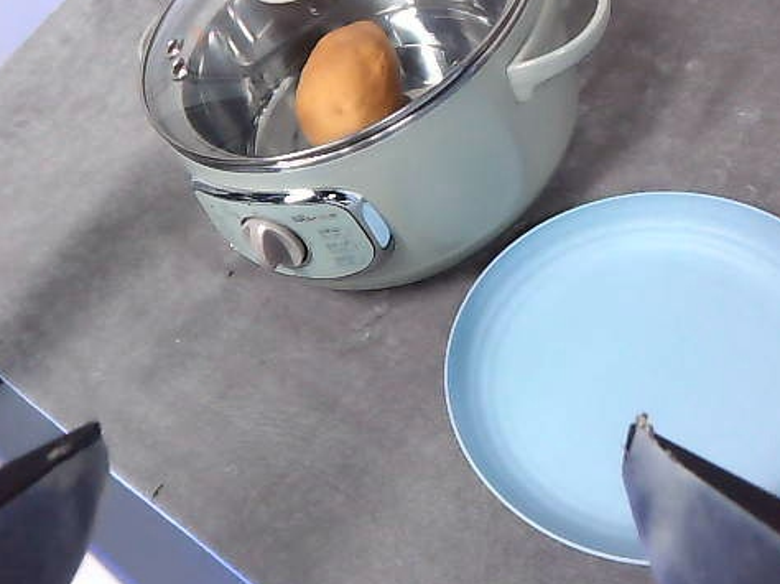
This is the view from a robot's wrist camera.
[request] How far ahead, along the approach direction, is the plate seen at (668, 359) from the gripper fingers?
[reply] approx. 22.9cm
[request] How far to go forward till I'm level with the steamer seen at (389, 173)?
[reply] approx. 25.2cm
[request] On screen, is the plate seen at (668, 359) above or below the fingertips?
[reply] above
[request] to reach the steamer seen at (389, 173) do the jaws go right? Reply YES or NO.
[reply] YES
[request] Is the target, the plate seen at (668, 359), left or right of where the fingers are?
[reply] right
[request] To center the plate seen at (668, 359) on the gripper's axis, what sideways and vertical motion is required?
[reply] right: 15.5cm; down: 9.4cm
